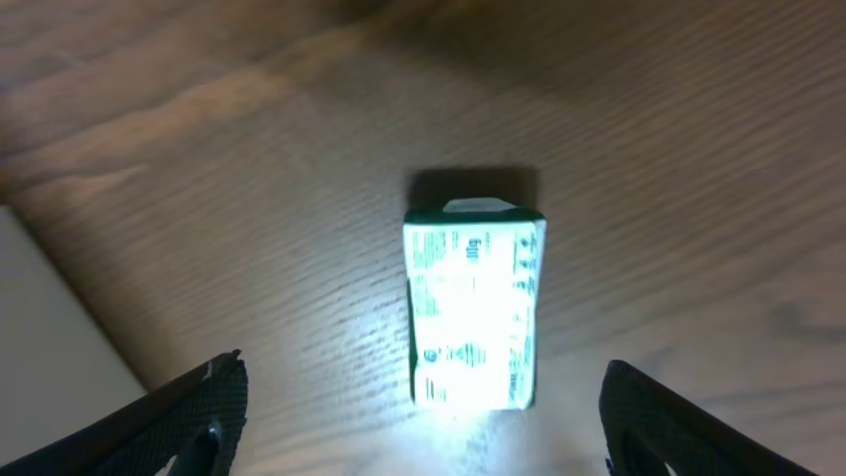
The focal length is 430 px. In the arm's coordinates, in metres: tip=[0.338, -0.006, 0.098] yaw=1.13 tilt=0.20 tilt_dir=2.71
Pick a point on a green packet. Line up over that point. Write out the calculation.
Green packet: at (473, 242)
Where the gripper would land: (420, 279)
Gap right in the image ≈ 0.020 m
Gap up in the image ≈ 0.015 m
Image right, in the arm's axes = (cos(yaw), sin(yaw)) = (cos(1.13), sin(1.13)) = (0.427, 0.904)
Image up, in the arm's axes = (-sin(yaw), cos(yaw)) = (-0.904, 0.427)
Move = gap right · image right + gap up · image up = 0.020 · (0.427, 0.904) + 0.015 · (-0.904, 0.427) = (-0.005, 0.024) m
Target = tip + move = (0.338, -0.006) + (-0.005, 0.024) = (0.333, 0.018) m
Distance to move = √((-0.005)² + 0.024²) = 0.025 m
Already lined up (within 0.02 m)? 0.025 ≥ 0.02, so no
